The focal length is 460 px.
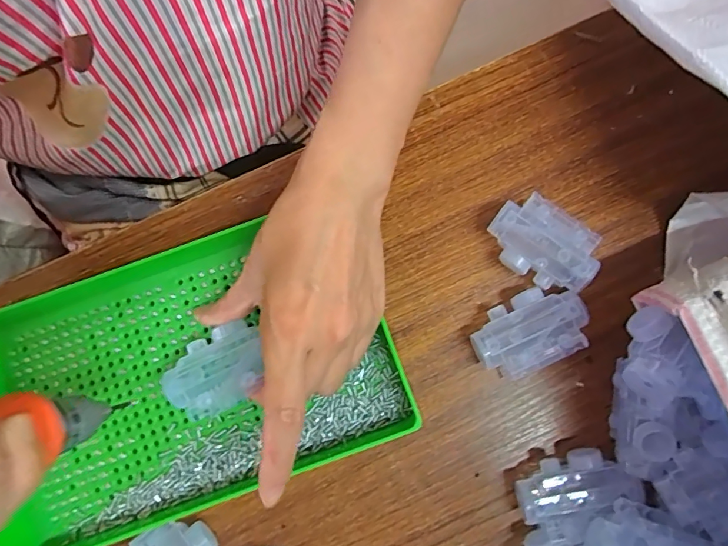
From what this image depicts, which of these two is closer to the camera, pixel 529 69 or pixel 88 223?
pixel 529 69

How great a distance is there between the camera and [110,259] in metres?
0.328

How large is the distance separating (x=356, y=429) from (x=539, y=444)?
118 mm

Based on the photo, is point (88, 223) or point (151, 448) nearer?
point (151, 448)

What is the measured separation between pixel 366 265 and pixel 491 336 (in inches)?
3.55

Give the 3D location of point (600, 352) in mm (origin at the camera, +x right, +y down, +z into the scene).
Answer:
(154, 52, 284)

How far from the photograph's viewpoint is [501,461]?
0.937 ft

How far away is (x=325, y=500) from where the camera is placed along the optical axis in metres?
0.294

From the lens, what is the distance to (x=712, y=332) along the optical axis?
0.622ft

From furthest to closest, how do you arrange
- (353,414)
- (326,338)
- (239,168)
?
(239,168)
(353,414)
(326,338)

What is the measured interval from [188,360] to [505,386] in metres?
0.197

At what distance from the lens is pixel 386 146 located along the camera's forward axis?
0.239 m

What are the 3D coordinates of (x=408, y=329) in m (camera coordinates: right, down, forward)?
(0.030, 0.037, 0.302)

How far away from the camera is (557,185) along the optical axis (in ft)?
1.004

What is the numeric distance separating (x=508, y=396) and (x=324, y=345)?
0.449 feet

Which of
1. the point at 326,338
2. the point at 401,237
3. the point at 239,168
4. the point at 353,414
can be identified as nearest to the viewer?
the point at 326,338

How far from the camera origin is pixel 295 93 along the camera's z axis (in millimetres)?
338

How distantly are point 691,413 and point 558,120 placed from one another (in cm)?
20.2

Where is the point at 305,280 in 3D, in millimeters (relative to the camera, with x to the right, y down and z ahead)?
(-28, 4, 225)

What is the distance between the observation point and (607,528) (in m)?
0.230

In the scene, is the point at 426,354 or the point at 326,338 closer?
the point at 326,338

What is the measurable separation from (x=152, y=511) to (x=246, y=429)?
70 millimetres

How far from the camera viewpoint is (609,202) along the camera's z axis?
0.297 meters
